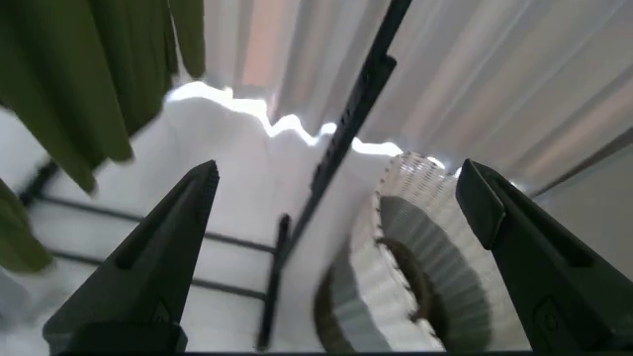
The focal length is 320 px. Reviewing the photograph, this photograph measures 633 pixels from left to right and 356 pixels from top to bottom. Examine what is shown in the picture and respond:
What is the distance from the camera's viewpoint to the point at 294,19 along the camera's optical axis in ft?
3.36

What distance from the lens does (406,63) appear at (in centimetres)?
109.0

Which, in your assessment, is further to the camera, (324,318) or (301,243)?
(301,243)

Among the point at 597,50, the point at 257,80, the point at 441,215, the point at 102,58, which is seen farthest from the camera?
the point at 257,80

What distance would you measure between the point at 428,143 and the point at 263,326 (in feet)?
3.10

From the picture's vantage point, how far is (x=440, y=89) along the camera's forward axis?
3.747 ft

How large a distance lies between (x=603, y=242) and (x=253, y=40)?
129.4 cm

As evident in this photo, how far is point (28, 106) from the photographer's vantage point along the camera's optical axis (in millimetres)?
411

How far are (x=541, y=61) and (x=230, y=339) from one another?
1.23m

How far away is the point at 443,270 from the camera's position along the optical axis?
0.85 metres

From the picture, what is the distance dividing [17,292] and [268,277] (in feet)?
1.98

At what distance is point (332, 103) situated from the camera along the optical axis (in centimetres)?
122.5

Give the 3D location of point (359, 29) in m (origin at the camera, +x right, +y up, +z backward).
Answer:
(0.146, 0.461, -1.002)

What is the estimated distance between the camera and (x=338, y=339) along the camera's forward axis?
767 mm

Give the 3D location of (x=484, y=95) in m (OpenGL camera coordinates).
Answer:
(0.605, 0.288, -1.129)

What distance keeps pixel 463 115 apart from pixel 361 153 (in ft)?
1.37

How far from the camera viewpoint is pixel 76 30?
0.39m

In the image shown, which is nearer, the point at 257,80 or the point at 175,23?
the point at 175,23

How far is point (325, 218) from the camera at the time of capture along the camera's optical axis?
111.4cm

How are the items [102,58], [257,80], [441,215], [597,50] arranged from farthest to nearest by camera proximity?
[257,80], [597,50], [441,215], [102,58]

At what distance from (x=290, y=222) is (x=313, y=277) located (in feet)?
0.61

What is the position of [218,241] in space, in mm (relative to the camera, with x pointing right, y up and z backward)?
(-283, -193, -964)

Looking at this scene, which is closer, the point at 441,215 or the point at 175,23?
the point at 175,23
